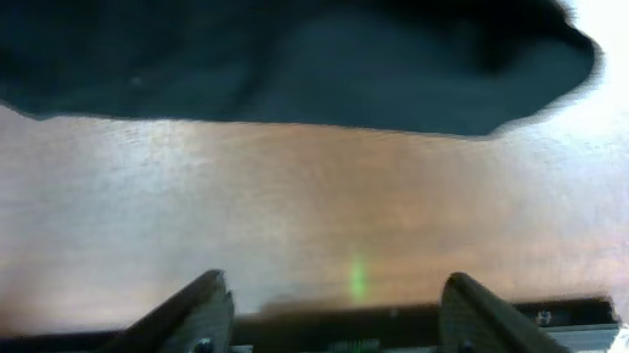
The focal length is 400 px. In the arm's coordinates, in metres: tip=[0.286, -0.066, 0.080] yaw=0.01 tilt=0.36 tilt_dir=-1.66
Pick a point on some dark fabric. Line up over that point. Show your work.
Dark fabric: pixel (392, 28)
Spot straight below the gripper: (345, 91)
Gap right in the image ≈ 0.015 m
Gap up in the image ≈ 0.025 m
Image right, in the arm's axes = (cos(yaw), sin(yaw)) = (cos(0.01), sin(0.01)) = (1.000, 0.010)
Image up, in the arm's axes = (-sin(yaw), cos(yaw)) = (-0.010, 1.000)
Move = gap right × image right + gap up × image up = 0.015 × (1.000, 0.010) + 0.025 × (-0.010, 1.000) = (0.015, 0.025) m
New position = tip + move = (0.286, -0.066) + (0.015, 0.025) = (0.301, -0.041) m
Length of the move = √(0.015² + 0.025²) = 0.029 m
Lined up before the move (within 0.02 m)? 0.029 ≥ 0.02, so no
